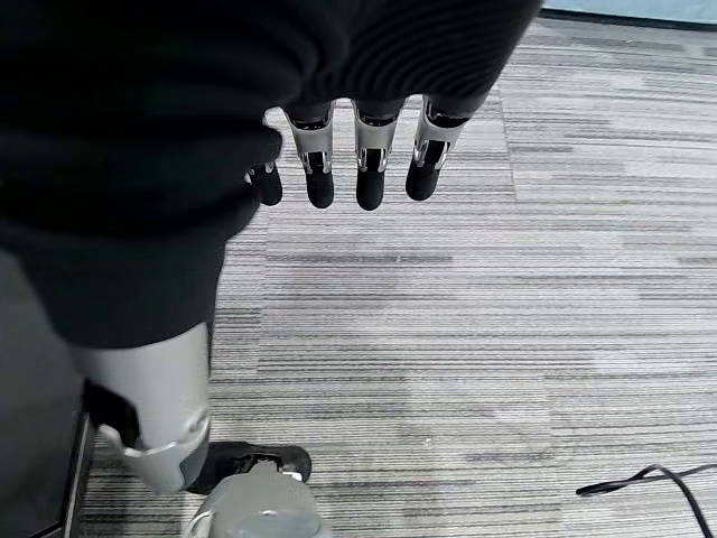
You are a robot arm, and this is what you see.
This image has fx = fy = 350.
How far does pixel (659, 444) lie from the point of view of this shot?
54.8cm from the camera.
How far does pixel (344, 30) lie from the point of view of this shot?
6.1cm from the camera.
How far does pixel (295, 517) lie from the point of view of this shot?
26.9cm from the camera.
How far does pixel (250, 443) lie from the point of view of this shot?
54.2cm from the camera.
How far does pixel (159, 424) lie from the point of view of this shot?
8.6cm from the camera.
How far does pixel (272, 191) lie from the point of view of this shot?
19.6cm from the camera.
